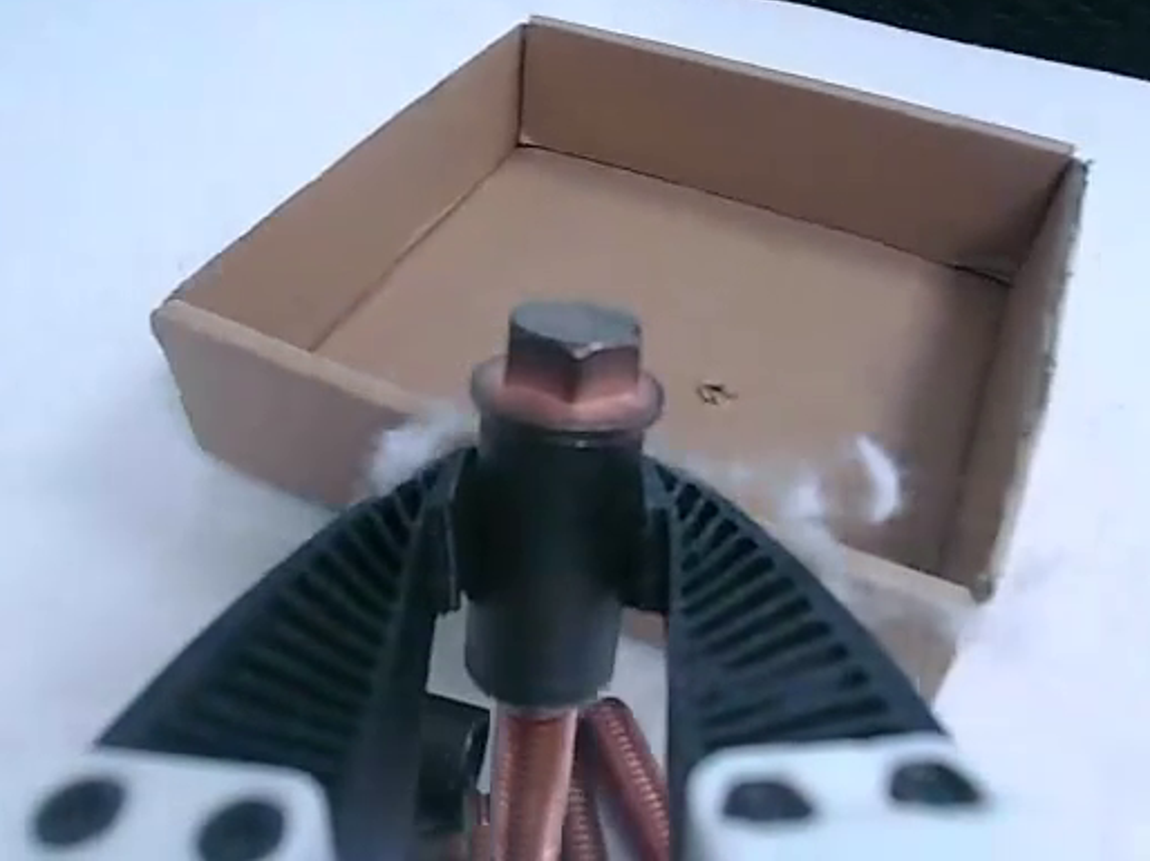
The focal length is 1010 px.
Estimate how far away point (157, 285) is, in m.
0.27
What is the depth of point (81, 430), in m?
0.23
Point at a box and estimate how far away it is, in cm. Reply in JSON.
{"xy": [797, 164], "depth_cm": 27.5}
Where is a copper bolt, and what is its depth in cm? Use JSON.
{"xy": [567, 374], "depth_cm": 11.2}
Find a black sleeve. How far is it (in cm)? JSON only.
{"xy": [544, 560], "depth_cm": 11.8}
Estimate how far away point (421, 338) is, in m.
0.25
